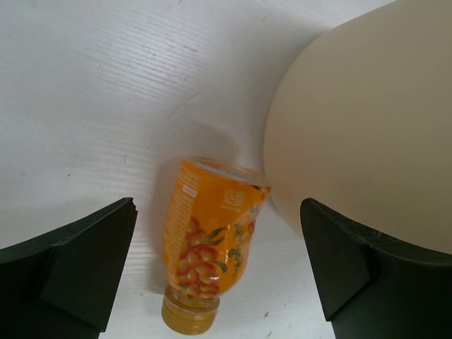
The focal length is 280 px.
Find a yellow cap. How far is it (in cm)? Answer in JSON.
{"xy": [187, 316], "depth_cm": 18.2}
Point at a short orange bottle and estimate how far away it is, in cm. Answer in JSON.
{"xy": [219, 198], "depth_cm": 15.7}
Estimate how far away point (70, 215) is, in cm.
17.1
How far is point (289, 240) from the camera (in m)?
0.27
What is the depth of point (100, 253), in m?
0.11
